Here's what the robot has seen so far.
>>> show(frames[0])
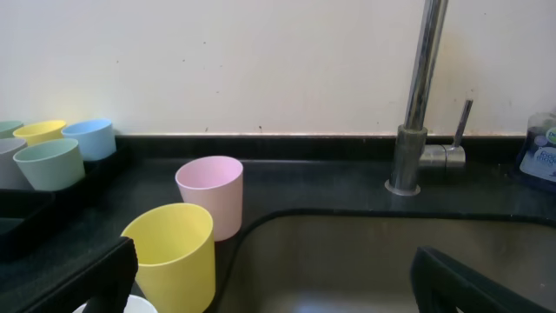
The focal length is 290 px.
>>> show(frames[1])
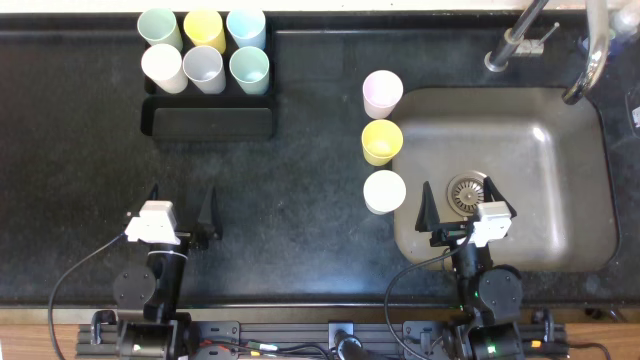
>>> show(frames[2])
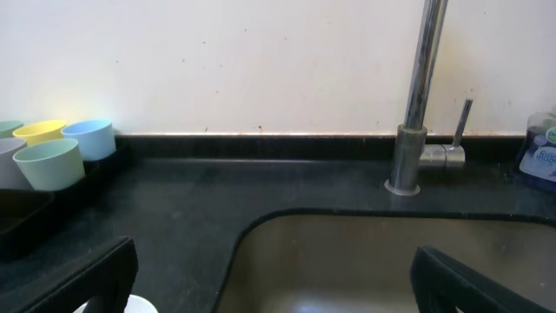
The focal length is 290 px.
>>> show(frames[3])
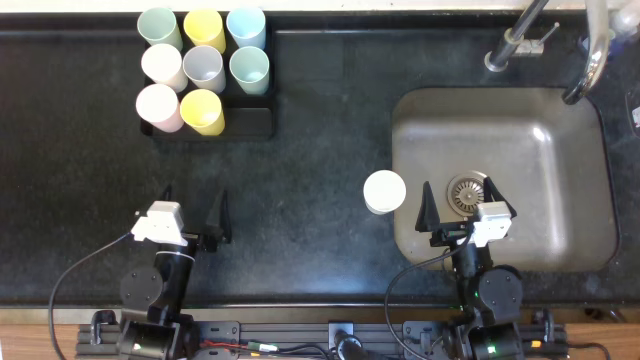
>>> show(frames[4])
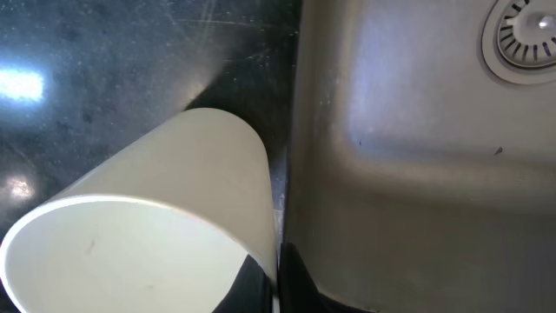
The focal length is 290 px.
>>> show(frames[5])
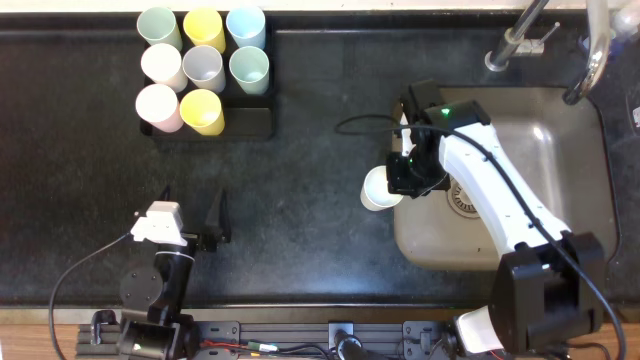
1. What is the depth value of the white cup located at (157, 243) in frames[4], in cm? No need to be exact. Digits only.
13
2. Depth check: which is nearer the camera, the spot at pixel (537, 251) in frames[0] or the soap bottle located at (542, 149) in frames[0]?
spot at pixel (537, 251) in frames[0]
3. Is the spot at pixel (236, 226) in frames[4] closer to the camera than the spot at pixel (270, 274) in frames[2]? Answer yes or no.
Yes.
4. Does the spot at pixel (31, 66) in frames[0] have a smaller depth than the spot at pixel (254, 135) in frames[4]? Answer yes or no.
No.
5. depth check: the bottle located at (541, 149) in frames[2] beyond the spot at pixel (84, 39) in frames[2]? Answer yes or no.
No.
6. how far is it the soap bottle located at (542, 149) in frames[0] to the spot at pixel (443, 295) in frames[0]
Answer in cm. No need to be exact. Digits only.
44
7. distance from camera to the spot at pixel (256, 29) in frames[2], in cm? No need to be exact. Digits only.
43
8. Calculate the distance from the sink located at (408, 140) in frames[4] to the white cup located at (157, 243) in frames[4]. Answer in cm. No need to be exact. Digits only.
13
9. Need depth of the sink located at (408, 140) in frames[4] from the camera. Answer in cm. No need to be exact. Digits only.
14
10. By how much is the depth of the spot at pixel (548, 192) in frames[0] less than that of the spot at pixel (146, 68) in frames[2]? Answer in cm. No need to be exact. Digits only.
9
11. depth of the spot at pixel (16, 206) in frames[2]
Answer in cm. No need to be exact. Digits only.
39
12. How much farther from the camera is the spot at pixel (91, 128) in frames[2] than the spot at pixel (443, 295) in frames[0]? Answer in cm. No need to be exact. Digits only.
42
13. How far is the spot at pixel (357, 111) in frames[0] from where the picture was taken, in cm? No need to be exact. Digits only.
47
